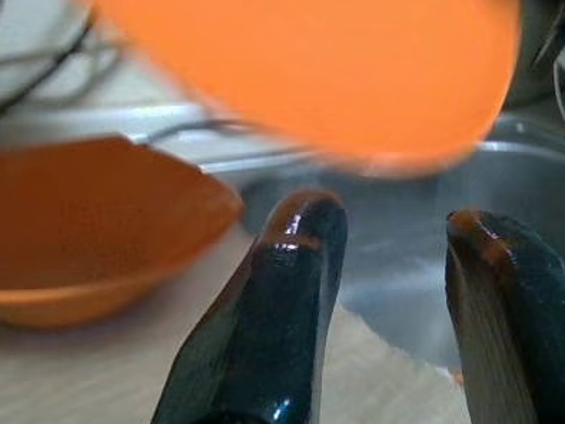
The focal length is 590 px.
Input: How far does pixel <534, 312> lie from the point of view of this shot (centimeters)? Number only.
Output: 6
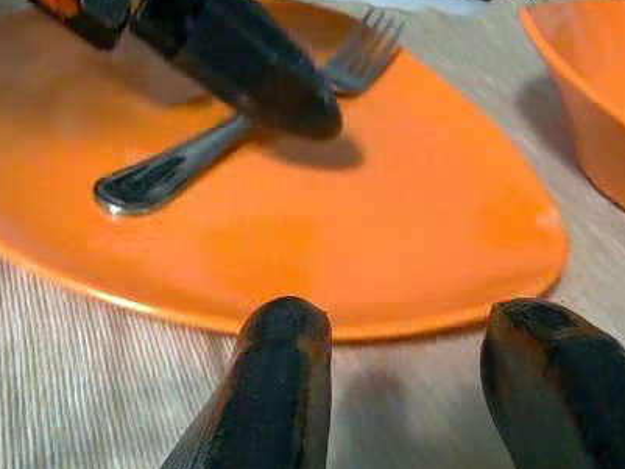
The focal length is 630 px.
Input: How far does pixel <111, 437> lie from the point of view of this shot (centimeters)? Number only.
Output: 13
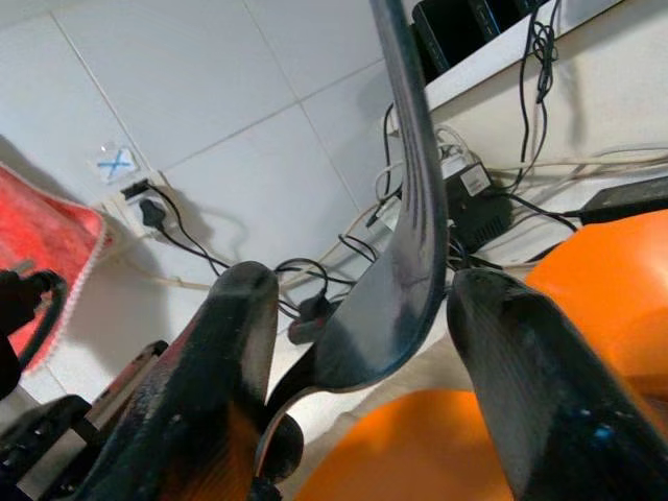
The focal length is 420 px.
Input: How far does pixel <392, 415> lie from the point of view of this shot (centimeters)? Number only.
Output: 32
